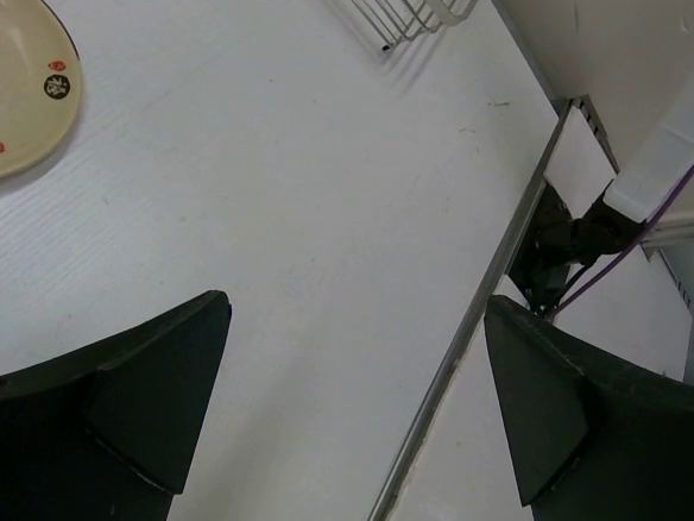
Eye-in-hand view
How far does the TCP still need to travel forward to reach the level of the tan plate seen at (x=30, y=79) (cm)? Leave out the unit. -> 20.3
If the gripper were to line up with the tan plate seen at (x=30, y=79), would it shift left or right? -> left
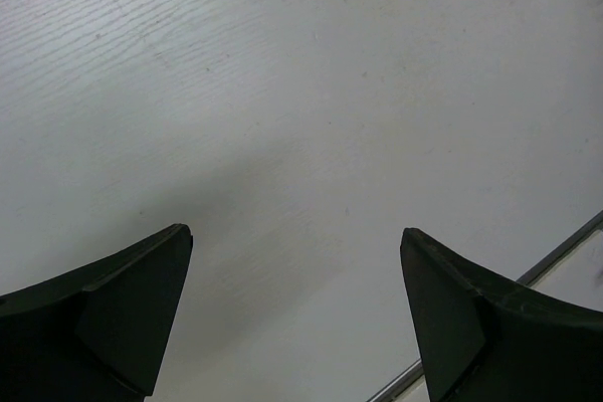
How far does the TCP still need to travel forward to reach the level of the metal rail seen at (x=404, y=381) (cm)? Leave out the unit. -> 2.9
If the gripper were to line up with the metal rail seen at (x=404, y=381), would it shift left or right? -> right
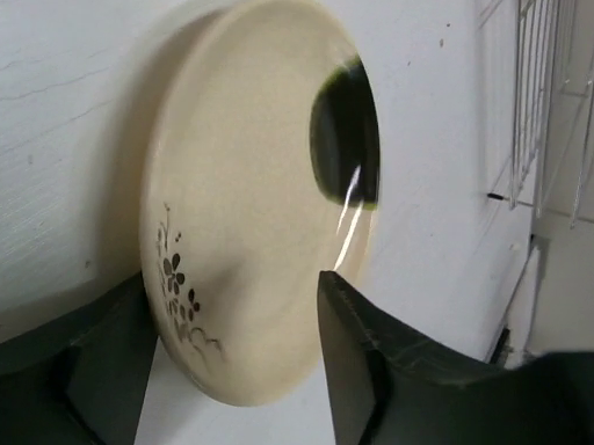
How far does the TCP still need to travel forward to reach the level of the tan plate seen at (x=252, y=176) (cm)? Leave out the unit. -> 4.1
